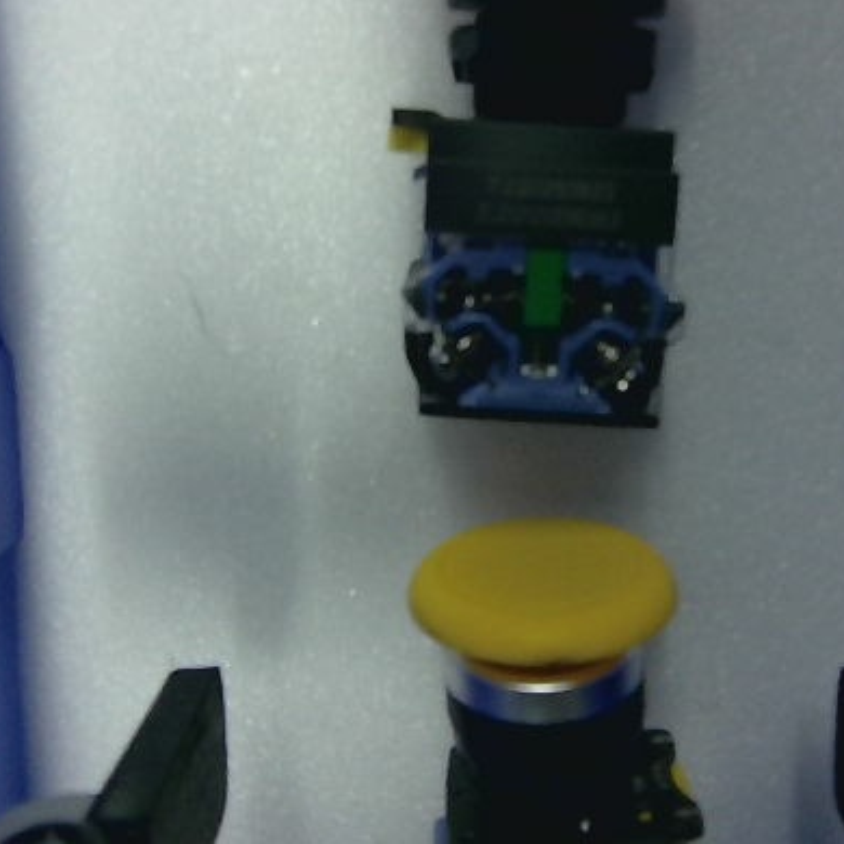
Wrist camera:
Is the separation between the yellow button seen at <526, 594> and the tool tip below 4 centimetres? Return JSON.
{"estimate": true}
